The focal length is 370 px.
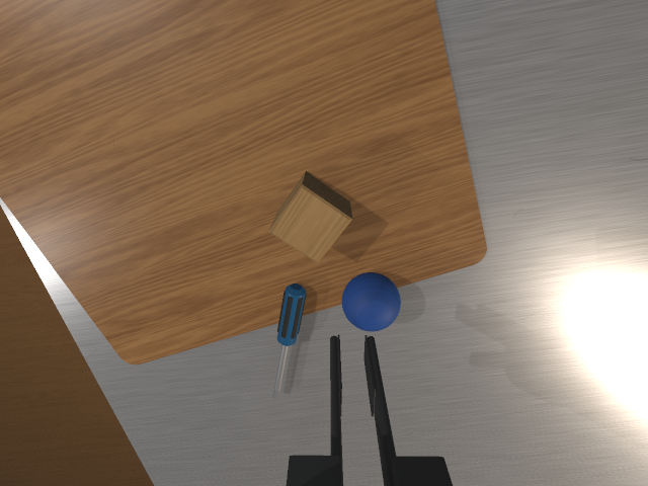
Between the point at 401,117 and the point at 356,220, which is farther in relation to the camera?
the point at 356,220

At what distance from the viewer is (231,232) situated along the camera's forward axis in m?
0.254

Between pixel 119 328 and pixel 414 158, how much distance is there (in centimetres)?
25.6

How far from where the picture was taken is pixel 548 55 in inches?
8.17

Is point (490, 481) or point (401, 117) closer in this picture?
point (401, 117)

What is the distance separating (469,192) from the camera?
23.8 centimetres

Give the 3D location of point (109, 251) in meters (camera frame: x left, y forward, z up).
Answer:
(0.153, 0.262, -0.006)

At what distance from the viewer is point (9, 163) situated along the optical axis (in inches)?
9.35

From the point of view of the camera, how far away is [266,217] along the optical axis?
24.8 cm

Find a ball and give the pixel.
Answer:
[371, 302]

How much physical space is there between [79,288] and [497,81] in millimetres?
317

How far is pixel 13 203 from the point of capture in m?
0.248

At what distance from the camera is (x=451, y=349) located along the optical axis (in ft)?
0.964

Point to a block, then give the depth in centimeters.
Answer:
(312,218), 21.0 centimeters

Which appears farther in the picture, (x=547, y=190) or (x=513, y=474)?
(x=513, y=474)

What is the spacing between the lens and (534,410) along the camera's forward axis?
318 mm

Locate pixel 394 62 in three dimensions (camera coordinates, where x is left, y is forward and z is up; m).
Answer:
(-0.040, 0.208, 0.103)

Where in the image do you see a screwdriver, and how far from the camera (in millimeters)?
(289, 326), 266 millimeters

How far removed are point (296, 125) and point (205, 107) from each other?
0.182 feet

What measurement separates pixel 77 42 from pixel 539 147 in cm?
27.9
